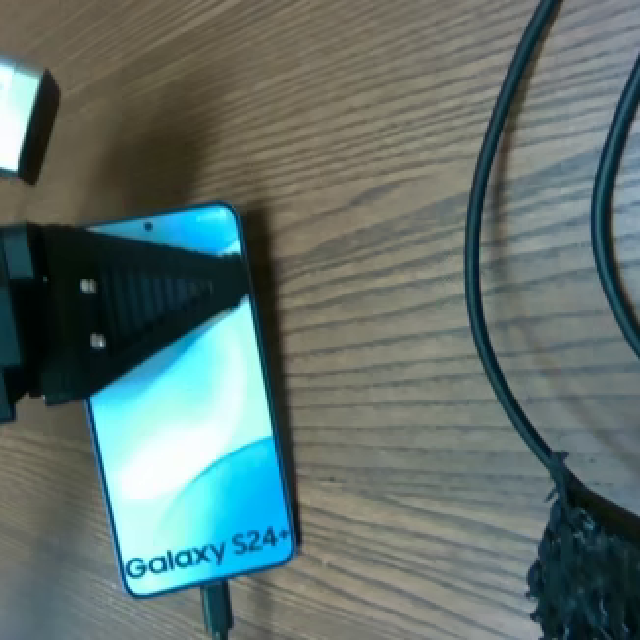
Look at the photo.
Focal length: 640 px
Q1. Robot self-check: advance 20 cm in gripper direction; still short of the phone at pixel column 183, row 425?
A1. Nope

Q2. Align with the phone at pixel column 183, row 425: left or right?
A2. left

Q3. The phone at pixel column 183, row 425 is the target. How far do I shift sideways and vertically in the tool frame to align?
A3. 2.6 cm to the left, then 9.6 cm down

